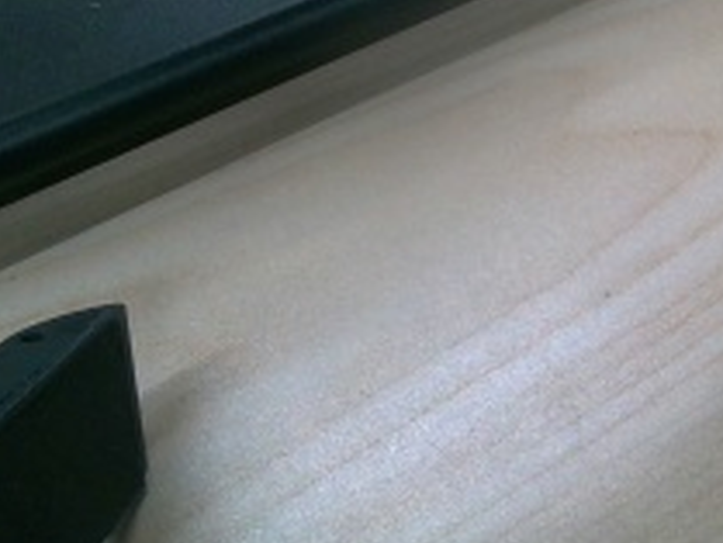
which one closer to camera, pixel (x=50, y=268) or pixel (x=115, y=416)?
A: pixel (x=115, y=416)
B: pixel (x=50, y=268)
A
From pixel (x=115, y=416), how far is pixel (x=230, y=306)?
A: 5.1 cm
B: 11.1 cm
A
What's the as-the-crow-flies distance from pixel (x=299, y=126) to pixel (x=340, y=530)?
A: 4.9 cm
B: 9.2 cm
B
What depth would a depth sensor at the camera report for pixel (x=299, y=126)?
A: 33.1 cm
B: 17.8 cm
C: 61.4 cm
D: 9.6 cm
B
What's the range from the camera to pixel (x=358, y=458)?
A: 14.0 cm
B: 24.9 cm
A
